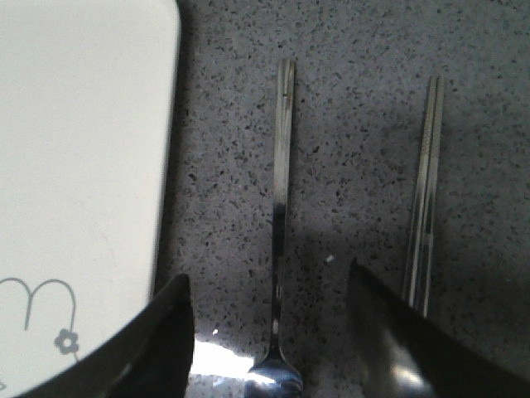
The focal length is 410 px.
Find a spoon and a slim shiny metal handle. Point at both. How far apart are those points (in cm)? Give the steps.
Spoon: at (271, 377), depth ≈ 17.3 cm
Slim shiny metal handle: at (286, 68), depth ≈ 20.6 cm
Gap in the image plane ≈ 14.1 cm
Depth gap = 20.6 − 17.3 = 3.3 cm
Distance = √(gap in the image plane² + depth gap²) = √(14.1² + 3.3²) = 14.5 cm
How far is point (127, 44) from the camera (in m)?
0.21
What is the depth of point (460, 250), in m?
0.18
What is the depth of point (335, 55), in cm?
20.5
